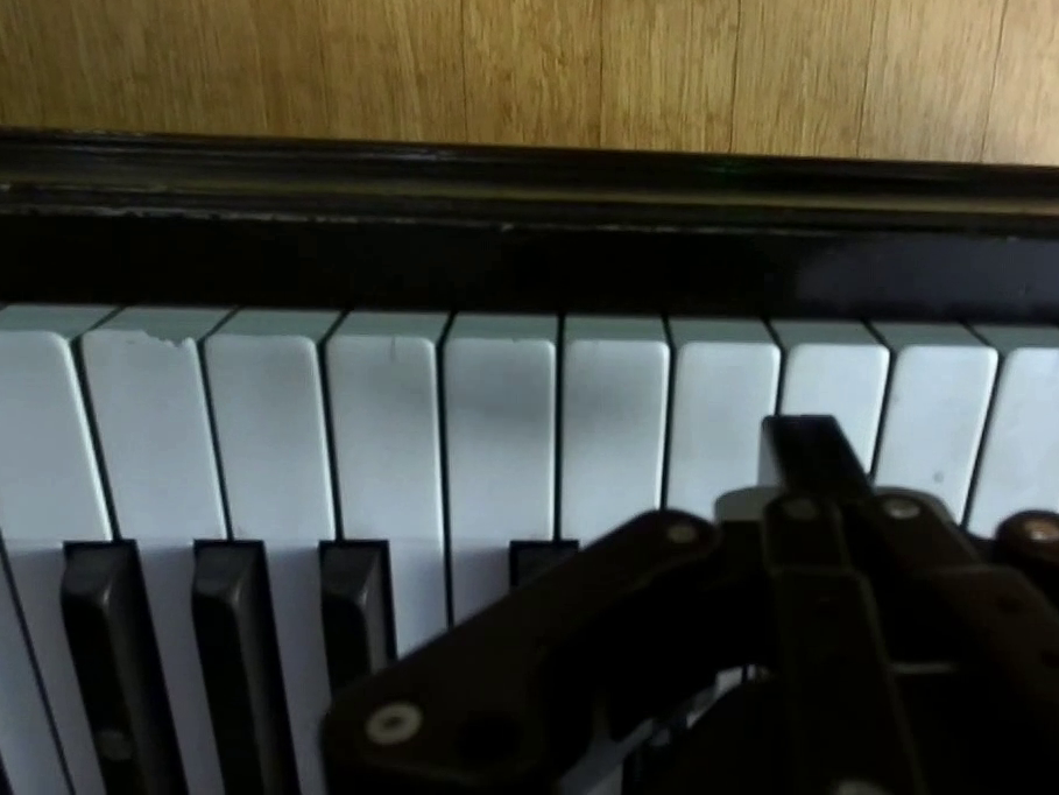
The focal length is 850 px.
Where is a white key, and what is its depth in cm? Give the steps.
Pixel: (382, 344)
Edges: (338, 483), (442, 483)
Span in the image = 442 - 338 = 104 px
Actual span ~ 2.2 cm
Depth = focal length * actual span / span in the image = 850 * 2.2 / 104 = 18.0 cm
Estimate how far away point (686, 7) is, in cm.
84.3
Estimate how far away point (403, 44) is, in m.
0.84
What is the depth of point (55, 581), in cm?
18.7
